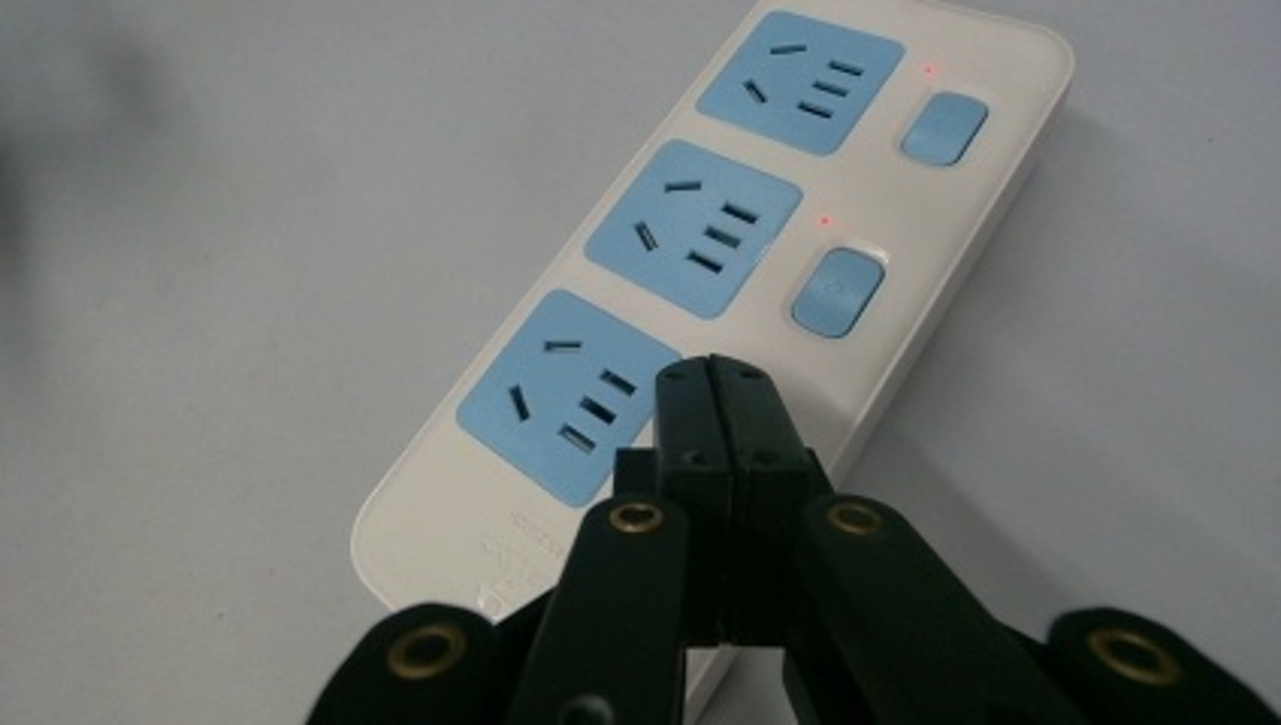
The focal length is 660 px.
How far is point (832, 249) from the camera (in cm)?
12.4
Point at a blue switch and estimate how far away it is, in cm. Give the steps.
Location: (950, 122)
Opposite edges: (923, 114), (968, 144)
Span in the image = √((968 - 923)² + (144 - 114)²) = 54 px
Actual span ≈ 1.1 cm
Distance = focal length · actual span / span in the image = 660 · 1.1 / 54 = 13.4 cm
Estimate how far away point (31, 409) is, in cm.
20.3
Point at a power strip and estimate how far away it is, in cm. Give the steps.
Location: (774, 246)
Opposite edges: (591, 217), (866, 433)
Span in the image = √((866 - 591)² + (433 - 217)²) = 350 px
Actual span ≈ 7.0 cm
Distance = focal length · actual span / span in the image = 660 · 7.0 / 350 = 13.2 cm
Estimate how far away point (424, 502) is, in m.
0.12
